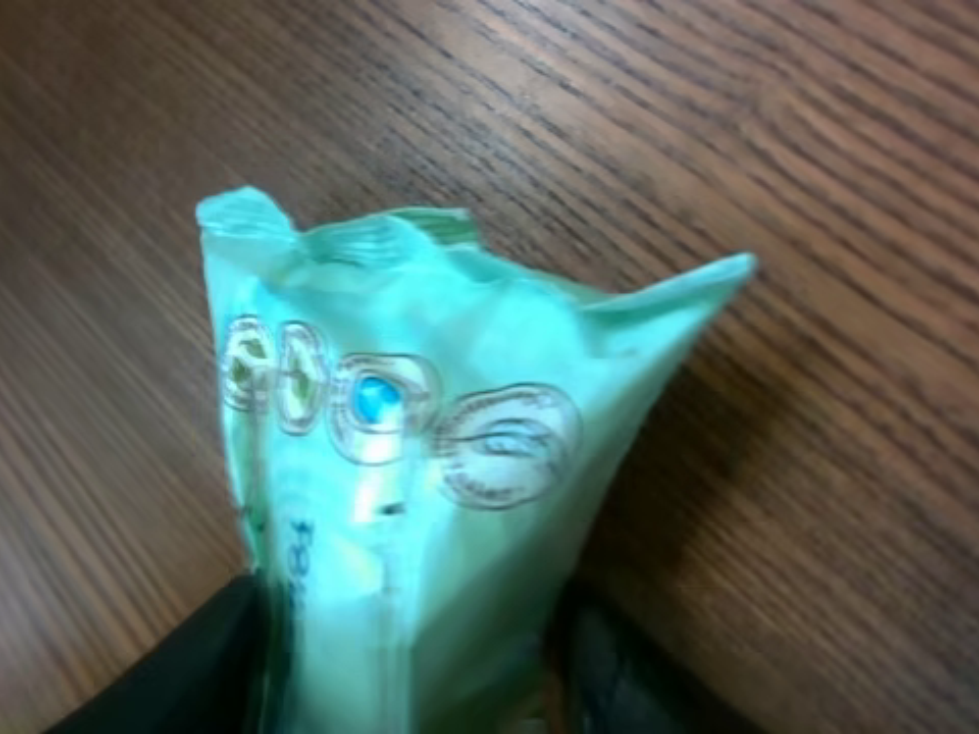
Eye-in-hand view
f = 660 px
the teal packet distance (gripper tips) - 4.3 centimetres
